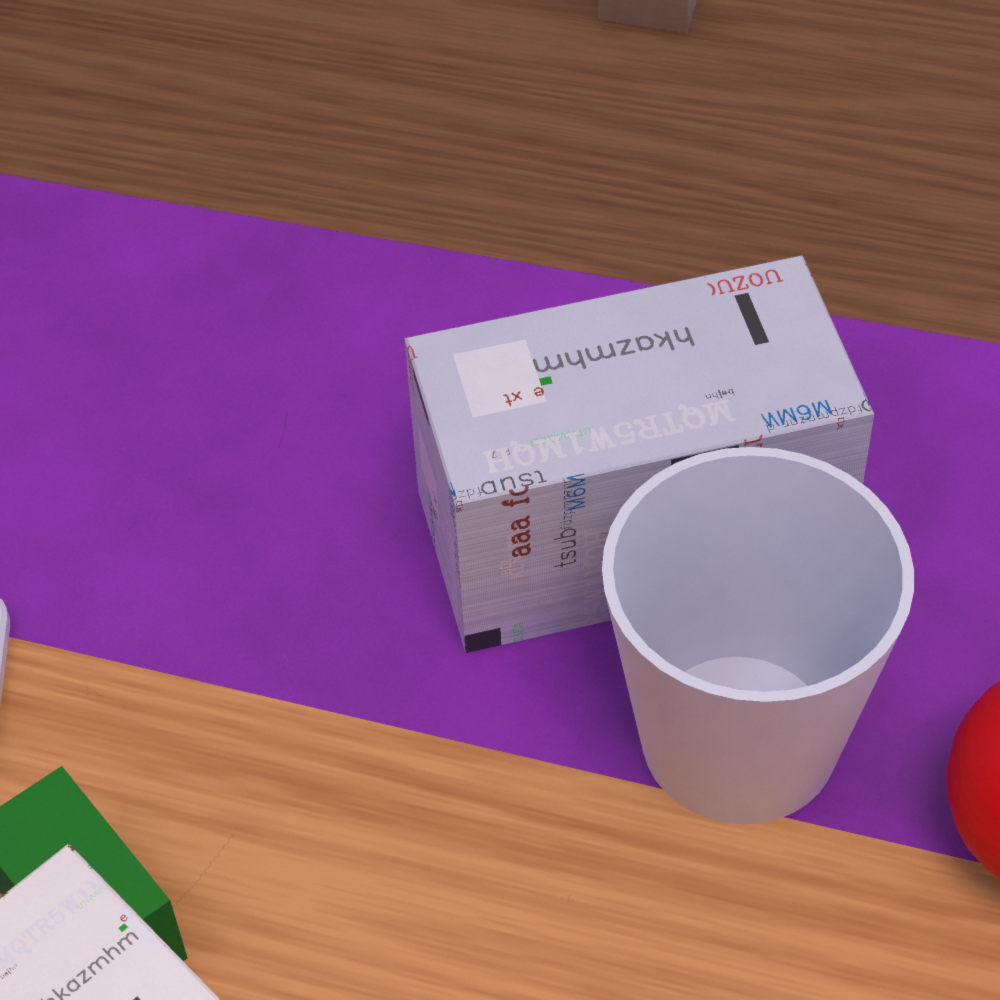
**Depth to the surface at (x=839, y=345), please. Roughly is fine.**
Estimated at 69 cm.

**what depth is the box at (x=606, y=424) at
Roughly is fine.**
About 67 cm.

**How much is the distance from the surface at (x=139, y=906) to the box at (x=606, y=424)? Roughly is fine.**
It's about 19 cm.

